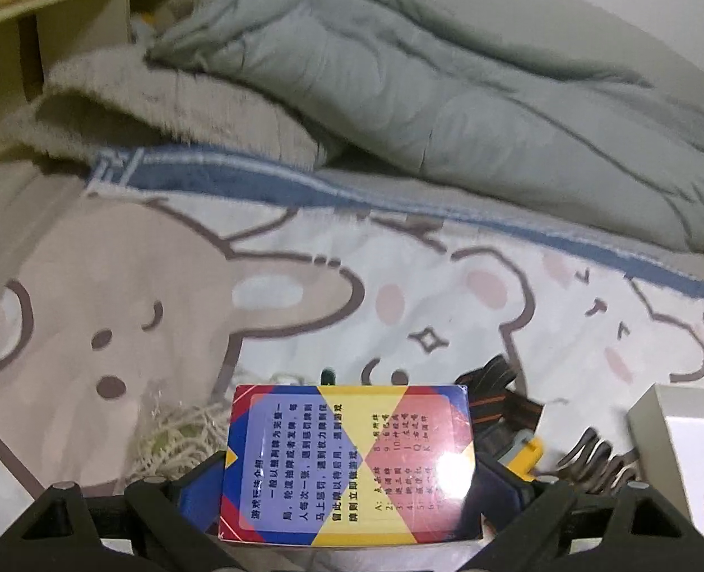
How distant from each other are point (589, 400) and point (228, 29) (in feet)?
1.909

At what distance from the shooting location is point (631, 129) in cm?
64.0

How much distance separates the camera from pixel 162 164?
475 mm

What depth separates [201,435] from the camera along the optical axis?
250mm

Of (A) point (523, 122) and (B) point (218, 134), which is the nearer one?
(B) point (218, 134)

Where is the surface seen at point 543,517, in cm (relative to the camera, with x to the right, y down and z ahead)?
(4.1, 4.7, 7.2)

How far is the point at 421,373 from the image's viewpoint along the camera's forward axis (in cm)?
34.5

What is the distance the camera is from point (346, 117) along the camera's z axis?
551 mm

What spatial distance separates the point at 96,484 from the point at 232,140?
1.363 ft

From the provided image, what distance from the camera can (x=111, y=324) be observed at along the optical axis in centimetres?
32.4

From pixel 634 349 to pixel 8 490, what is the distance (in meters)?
0.608

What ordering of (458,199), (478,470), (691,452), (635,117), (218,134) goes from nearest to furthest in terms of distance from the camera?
1. (478,470)
2. (691,452)
3. (218,134)
4. (458,199)
5. (635,117)

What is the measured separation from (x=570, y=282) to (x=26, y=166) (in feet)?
2.539

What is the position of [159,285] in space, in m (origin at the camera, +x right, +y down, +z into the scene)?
(-0.183, -0.006, 0.372)

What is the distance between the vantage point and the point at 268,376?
1.057ft

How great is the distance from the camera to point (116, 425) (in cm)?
25.6

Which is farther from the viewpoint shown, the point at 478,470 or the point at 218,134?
the point at 218,134

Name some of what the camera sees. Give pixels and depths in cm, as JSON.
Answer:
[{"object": "bedsheet", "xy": [128, 299], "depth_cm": 35.1}, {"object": "fuzzy beige blanket", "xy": [161, 103], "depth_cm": 46.0}, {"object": "grey-green quilt", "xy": [464, 97], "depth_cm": 61.9}]
